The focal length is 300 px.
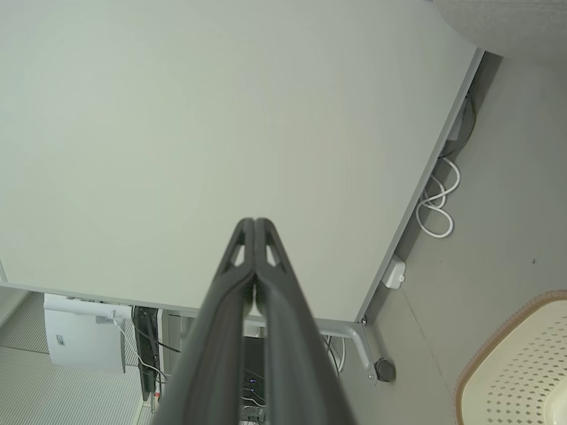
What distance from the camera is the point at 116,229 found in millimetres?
799

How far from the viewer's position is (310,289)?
95.1 centimetres

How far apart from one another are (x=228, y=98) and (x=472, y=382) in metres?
0.672

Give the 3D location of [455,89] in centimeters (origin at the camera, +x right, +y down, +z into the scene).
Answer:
(37.1, -26.8, 67.2)

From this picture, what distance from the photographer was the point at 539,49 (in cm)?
26.3

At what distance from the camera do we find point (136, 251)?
33.10 inches

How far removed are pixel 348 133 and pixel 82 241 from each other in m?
0.782

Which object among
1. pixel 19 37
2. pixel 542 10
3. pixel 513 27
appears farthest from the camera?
pixel 19 37

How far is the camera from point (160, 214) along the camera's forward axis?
0.783m

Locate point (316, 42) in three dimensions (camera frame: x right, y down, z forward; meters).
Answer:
(0.066, -0.341, 0.603)

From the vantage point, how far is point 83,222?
78.0 cm

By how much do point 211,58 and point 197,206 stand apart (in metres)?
0.356

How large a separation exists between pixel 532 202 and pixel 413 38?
385mm

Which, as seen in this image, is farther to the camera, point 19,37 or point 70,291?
point 70,291

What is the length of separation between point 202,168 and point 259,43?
30.7 cm

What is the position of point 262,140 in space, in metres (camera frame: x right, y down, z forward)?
(-0.050, -0.167, 0.698)

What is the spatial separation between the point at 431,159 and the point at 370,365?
24.56 inches

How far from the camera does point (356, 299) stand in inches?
38.99

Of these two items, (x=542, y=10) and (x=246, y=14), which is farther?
(x=246, y=14)

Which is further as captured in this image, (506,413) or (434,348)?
(434,348)

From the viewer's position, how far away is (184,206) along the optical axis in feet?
2.543

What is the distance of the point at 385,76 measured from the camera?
25.49 inches

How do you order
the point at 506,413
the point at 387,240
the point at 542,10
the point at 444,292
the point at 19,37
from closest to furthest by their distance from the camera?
the point at 542,10 → the point at 506,413 → the point at 19,37 → the point at 444,292 → the point at 387,240
